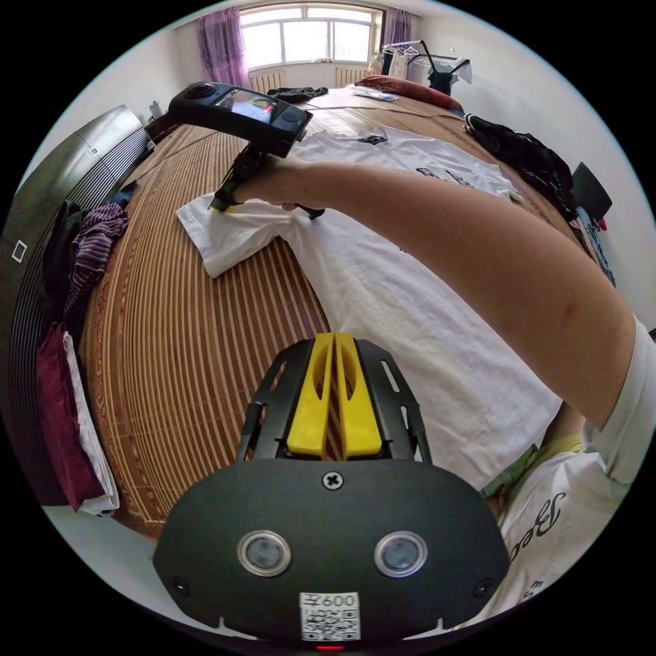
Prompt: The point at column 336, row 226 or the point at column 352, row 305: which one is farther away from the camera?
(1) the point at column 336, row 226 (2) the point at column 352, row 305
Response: 1

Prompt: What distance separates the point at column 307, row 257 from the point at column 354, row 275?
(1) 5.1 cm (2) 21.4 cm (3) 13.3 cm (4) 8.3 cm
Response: 4

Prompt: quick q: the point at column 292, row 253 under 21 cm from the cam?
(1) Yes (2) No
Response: 2

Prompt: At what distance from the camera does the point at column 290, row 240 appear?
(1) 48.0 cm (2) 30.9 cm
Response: 2

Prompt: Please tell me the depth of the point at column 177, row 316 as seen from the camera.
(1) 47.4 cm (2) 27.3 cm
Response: 2

